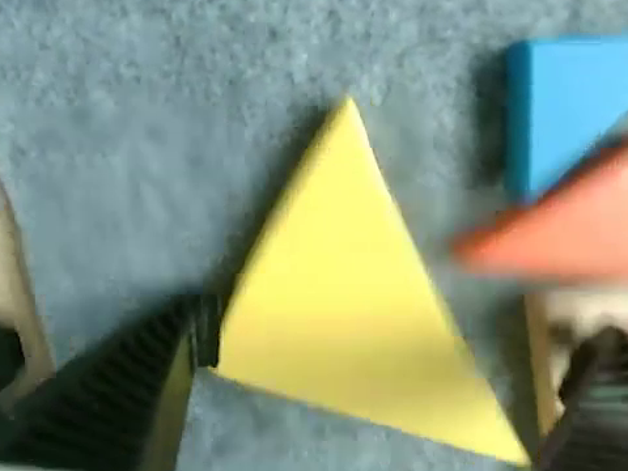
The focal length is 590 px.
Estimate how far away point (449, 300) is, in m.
0.114
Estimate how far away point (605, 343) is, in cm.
10.1
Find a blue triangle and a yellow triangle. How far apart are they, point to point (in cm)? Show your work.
Blue triangle: at (575, 85), depth ≈ 9.5 cm
Yellow triangle: at (339, 326), depth ≈ 11.1 cm
Gap in the image plane ≈ 5.5 cm
Depth gap = 11.1 − 9.5 = 1.6 cm
Total distance = √(gap in the image plane² + depth gap²) = √(5.5² + 1.6²) = 5.7 cm
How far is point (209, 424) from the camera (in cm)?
12.1
